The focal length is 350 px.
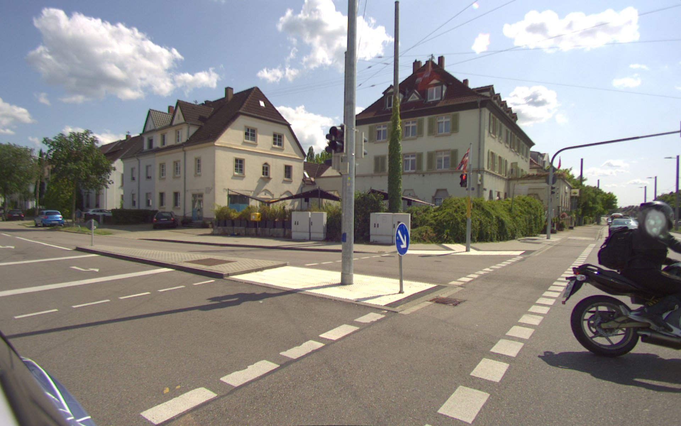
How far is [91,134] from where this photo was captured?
95.0 feet

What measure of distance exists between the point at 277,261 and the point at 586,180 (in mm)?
69478

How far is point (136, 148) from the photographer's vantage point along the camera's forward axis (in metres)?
43.0

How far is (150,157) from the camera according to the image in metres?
38.5

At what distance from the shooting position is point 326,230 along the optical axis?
1911 cm

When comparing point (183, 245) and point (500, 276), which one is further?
point (183, 245)

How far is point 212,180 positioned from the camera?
1194 inches

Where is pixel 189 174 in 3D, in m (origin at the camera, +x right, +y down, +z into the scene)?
(-13.55, -3.36, 32.96)

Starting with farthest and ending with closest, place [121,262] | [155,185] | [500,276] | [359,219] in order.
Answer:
[155,185], [359,219], [121,262], [500,276]

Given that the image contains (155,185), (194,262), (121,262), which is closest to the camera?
(194,262)

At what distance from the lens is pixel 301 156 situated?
37.8 m

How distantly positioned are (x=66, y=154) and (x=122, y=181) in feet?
55.7

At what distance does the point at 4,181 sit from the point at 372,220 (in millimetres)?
56395

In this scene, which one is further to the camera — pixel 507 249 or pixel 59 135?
pixel 59 135

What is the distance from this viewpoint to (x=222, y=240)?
19353 mm

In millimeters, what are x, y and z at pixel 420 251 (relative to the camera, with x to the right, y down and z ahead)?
(3436, 1562, 14342)

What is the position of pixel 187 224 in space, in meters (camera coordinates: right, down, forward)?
(-13.43, 1.11, 32.12)

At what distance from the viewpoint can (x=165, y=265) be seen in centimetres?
952

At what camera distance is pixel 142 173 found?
39966 millimetres

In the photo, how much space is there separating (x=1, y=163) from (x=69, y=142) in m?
35.6

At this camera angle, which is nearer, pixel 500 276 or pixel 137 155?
pixel 500 276

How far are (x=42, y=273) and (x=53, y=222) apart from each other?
29.5 meters

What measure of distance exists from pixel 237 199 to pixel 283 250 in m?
22.1
